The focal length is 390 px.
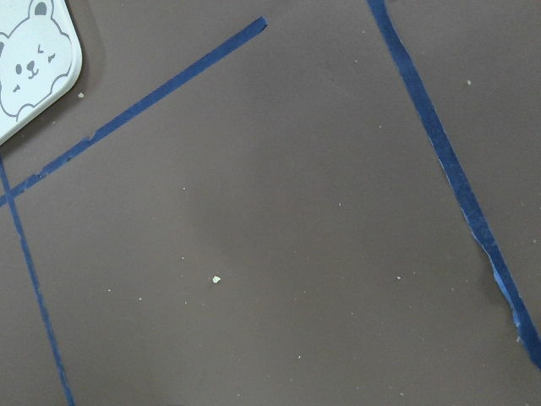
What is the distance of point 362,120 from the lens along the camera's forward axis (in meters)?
0.260

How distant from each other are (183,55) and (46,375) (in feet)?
1.129

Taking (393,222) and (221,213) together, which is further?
(221,213)

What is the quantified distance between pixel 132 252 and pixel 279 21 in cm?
22.5

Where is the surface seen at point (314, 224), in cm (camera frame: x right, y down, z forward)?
(3.1, 1.6, 27.6)

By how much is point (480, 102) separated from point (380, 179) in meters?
0.073

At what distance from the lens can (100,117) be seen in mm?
354

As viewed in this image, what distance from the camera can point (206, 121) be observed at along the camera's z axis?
1.012 ft

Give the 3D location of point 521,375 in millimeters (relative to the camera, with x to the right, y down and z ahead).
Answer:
(146, 101, 227)

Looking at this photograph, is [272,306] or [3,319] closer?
[272,306]

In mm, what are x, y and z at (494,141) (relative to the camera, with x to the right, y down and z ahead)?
(131, -35, 230)

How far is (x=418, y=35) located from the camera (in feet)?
0.802

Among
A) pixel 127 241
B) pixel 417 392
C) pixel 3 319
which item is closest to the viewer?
pixel 417 392

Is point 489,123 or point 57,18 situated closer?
point 489,123

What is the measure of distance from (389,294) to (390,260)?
23 mm

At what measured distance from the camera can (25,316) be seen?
40.5 centimetres

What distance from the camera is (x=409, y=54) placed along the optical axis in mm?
247

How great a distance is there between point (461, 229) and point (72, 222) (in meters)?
0.334

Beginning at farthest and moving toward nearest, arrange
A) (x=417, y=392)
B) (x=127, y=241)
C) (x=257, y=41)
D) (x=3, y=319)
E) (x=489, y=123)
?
(x=3, y=319), (x=127, y=241), (x=257, y=41), (x=417, y=392), (x=489, y=123)

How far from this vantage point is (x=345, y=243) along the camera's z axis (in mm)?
267

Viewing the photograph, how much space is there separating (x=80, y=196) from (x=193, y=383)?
198 millimetres

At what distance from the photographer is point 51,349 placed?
39.0 cm

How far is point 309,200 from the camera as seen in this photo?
27.7 cm
